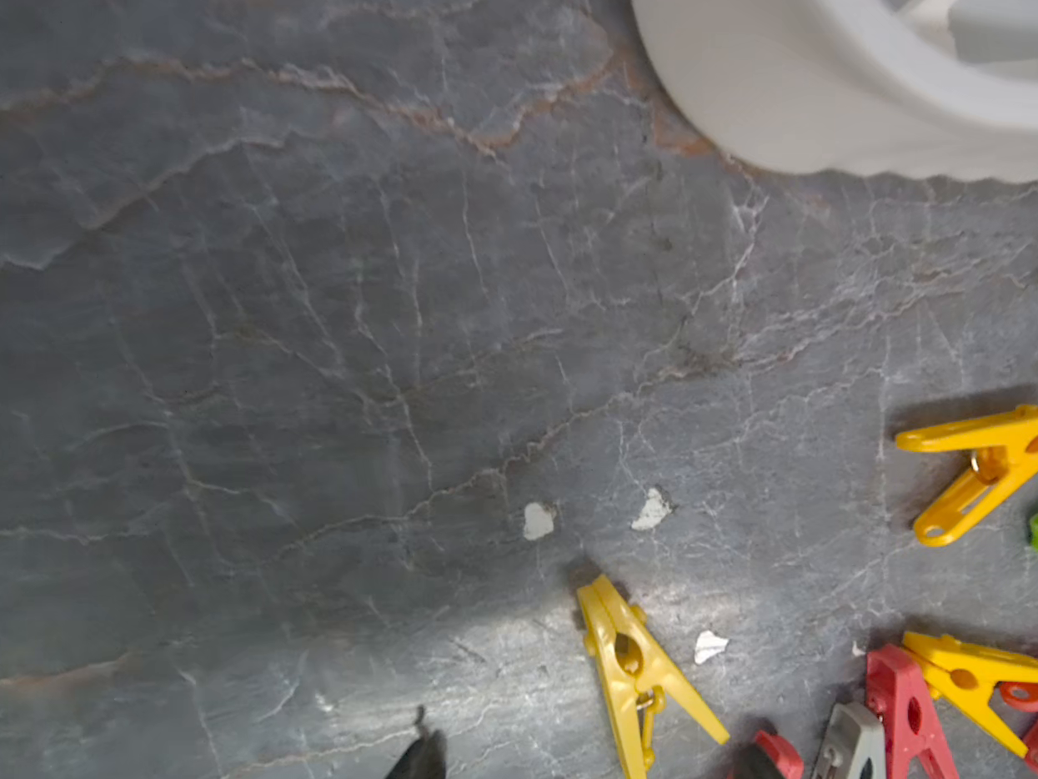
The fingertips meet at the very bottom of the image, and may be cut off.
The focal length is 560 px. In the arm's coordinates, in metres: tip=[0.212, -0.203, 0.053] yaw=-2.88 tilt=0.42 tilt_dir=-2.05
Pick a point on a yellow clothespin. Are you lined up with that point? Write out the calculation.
Yellow clothespin: at (634, 681)
Spot straight below the gripper: (528, 634)
Offset right in the image ≈ 0.023 m
Offset up in the image ≈ -0.008 m
Image right, in the arm's axes = (cos(yaw), sin(yaw)) = (cos(-2.88), sin(-2.88)) = (-0.966, -0.259)
Image up, in the arm's axes = (-sin(yaw), cos(yaw)) = (0.259, -0.966)
Move = offset right * image right + offset up * image up = 0.023 * (-0.966, -0.259) + (-0.008) * (0.259, -0.966) = (-0.024, 0.002) m
Goal = tip + move = (0.212, -0.203) + (-0.024, 0.002) = (0.188, -0.201) m
Length of the move = sqrt((-0.024)^2 + 0.002^2) = 0.024 m
Lined up (within 0.02 m)? 0.024 >= 0.02, so no
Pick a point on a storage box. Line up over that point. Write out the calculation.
Storage box: at (808, 102)
Spot straight below the gripper: (528, 634)
Offset right in the image ≈ 0.041 m
Offset up in the image ≈ 0.104 m
Image right, in the arm's axes = (cos(yaw), sin(yaw)) = (cos(-2.88), sin(-2.88)) = (-0.966, -0.259)
Image up, in the arm's axes = (-sin(yaw), cos(yaw)) = (0.259, -0.966)
Move = offset right * image right + offset up * image up = 0.041 * (-0.966, -0.259) + 0.104 * (0.259, -0.966) = (-0.013, -0.111) m
Goal = tip + move = (0.212, -0.203) + (-0.013, -0.111) = (0.199, -0.314) m
Length of the move = sqrt((-0.013)^2 + (-0.111)^2) = 0.112 m
Lined up before the move (within 0.02 m)? 0.112 >= 0.02, so no
